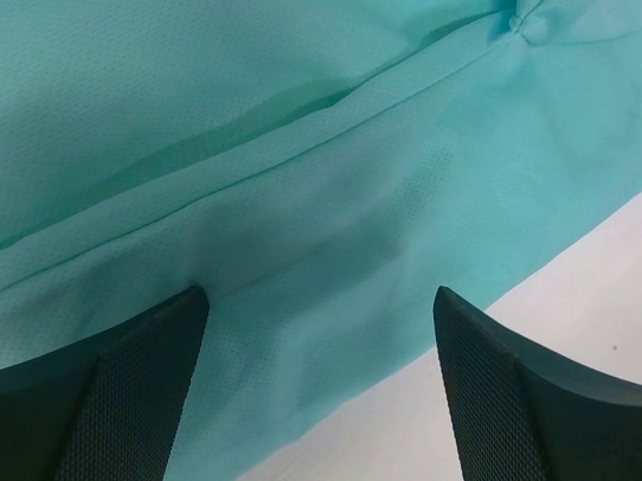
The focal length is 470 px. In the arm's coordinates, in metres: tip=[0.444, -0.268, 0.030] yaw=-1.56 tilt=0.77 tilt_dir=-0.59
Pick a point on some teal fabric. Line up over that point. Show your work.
Teal fabric: pixel (319, 138)
Spot straight below the gripper: (308, 289)
Error right in the picture ≈ 0.003 m
Error up in the picture ≈ 0.049 m
Picture right, in the arm's axes = (cos(yaw), sin(yaw)) = (cos(-1.56), sin(-1.56)) = (0.011, -1.000)
Picture up, in the arm's axes = (-sin(yaw), cos(yaw)) = (1.000, 0.011)
Move = error right × picture right + error up × picture up = 0.003 × (0.011, -1.000) + 0.049 × (1.000, 0.011) = (0.049, -0.002) m
Target = tip + move = (0.444, -0.268) + (0.049, -0.002) = (0.493, -0.270) m
Length of the move = √(0.049² + (-0.002)²) = 0.049 m
Already lined up (within 0.02 m)? 0.049 ≥ 0.02, so no
